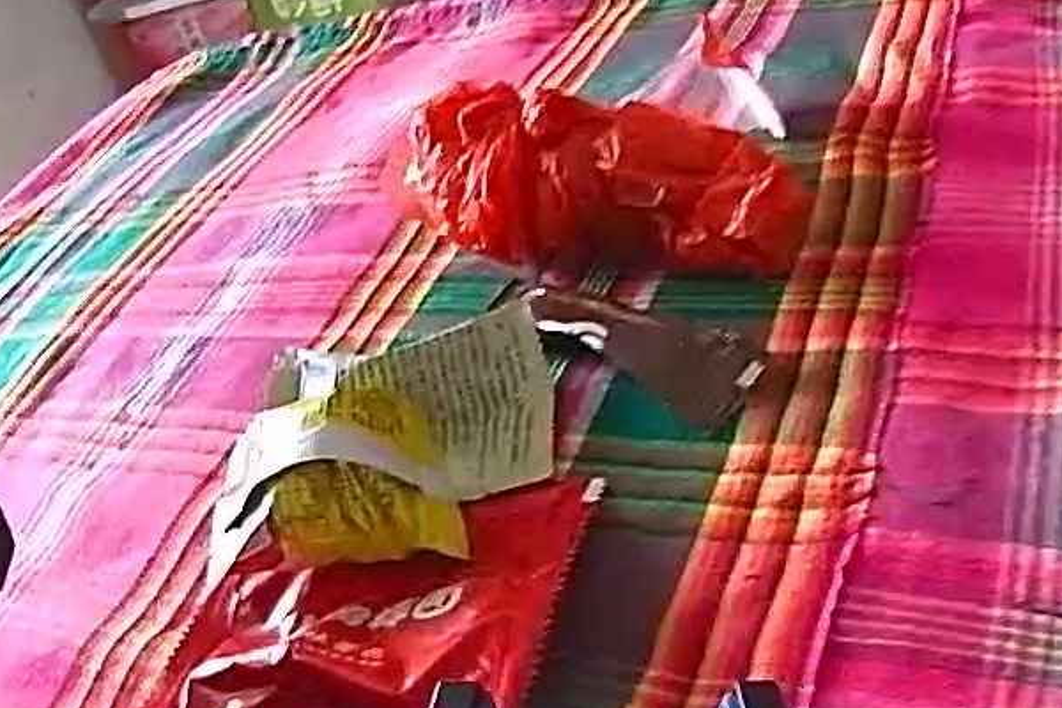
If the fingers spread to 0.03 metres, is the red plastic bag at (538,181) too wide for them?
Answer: Yes.
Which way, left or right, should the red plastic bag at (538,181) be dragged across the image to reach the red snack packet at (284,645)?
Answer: left
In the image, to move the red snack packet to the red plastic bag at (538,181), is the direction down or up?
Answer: up
